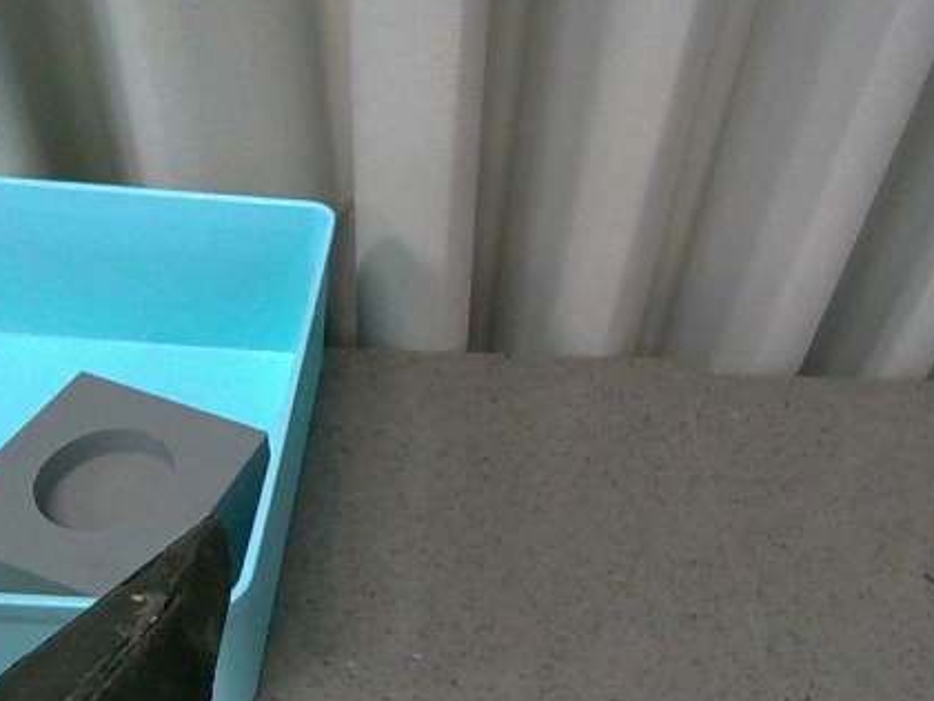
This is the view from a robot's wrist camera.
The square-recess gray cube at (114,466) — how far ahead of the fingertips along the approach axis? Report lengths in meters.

0.205

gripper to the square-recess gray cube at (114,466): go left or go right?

left

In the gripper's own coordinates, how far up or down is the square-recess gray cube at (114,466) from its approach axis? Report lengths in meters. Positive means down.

0.151

